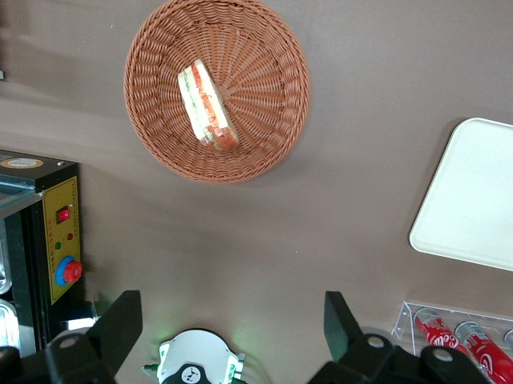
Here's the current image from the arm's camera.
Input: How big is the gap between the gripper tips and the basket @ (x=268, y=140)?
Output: 410 millimeters
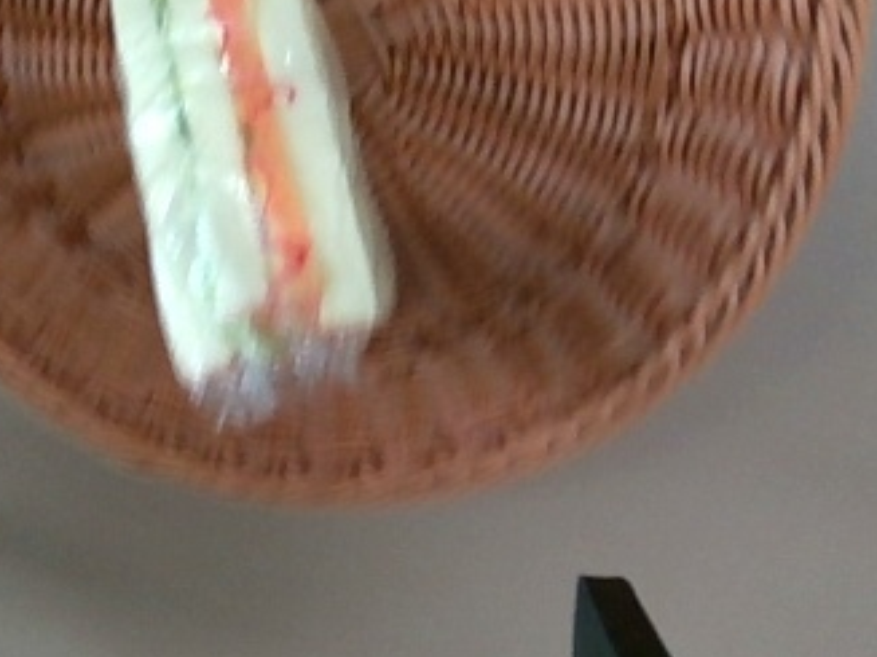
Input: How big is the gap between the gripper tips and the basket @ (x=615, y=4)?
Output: 218 millimeters
